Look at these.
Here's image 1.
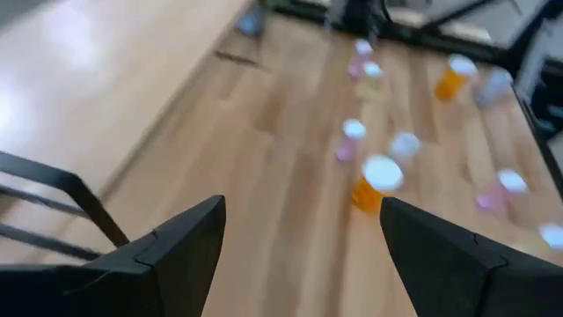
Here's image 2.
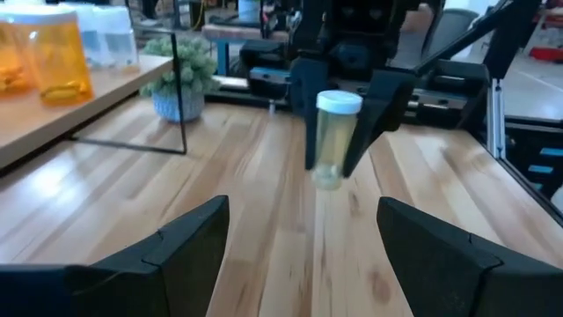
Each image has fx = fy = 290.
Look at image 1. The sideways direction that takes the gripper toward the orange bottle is right.
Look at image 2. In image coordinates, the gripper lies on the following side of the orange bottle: right.
